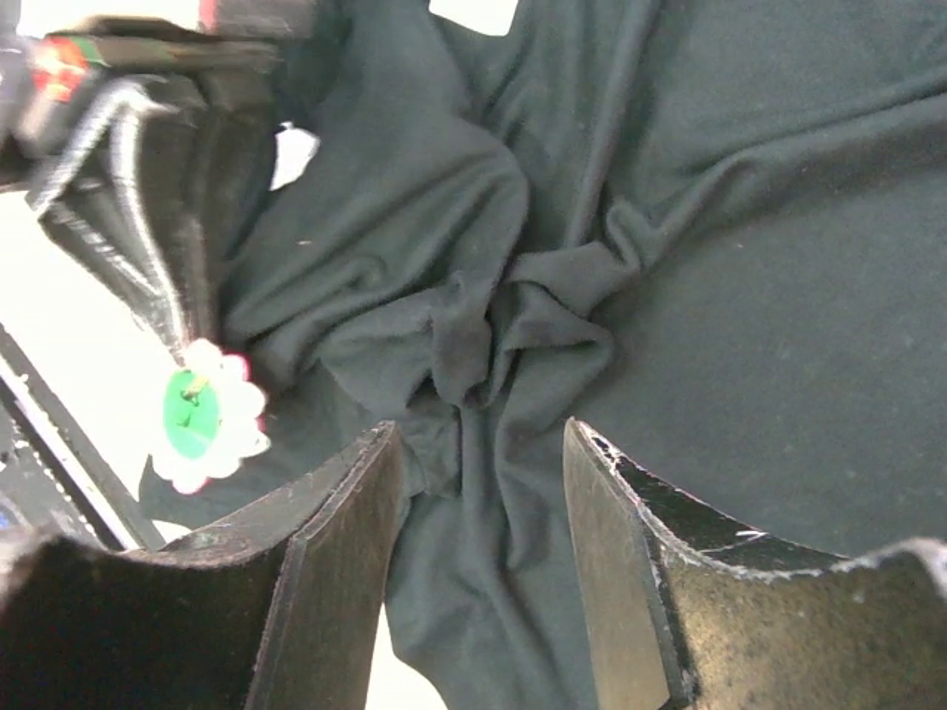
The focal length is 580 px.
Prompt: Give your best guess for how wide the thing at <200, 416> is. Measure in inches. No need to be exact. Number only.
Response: 2

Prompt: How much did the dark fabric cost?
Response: Can't tell from the photo.

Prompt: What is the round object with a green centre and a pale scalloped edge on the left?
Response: It is a flower-shaped decoration with a green centre and white and pink petals.

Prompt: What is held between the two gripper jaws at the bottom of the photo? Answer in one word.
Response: Nothing

